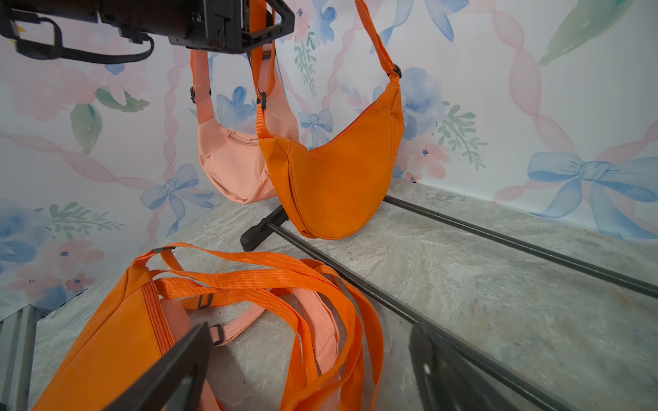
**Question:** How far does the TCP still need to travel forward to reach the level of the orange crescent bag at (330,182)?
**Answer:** Approx. 29.0cm

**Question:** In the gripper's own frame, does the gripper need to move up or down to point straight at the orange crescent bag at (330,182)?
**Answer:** Down

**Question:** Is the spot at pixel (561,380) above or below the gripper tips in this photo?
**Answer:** Below

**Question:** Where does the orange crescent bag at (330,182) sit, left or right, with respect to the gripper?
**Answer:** Right

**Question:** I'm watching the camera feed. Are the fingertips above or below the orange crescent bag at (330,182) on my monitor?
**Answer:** Below

